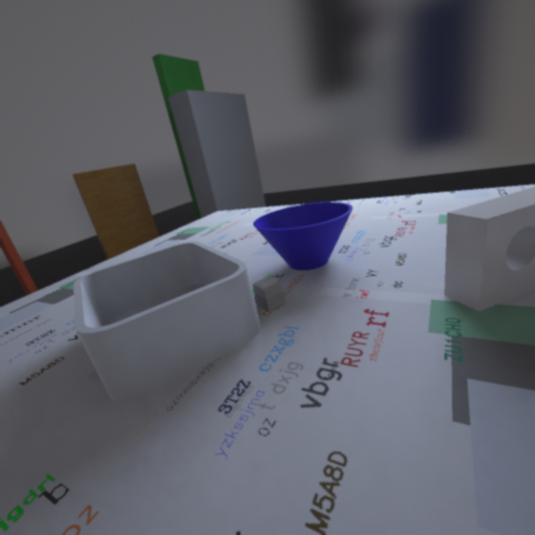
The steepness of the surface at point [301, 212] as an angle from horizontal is 61°.
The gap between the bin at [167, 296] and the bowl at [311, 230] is 6 cm.
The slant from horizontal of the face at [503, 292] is 90°.
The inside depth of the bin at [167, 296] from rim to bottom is 6 cm.
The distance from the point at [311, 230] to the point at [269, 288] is 8 cm.
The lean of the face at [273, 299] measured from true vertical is 0°.
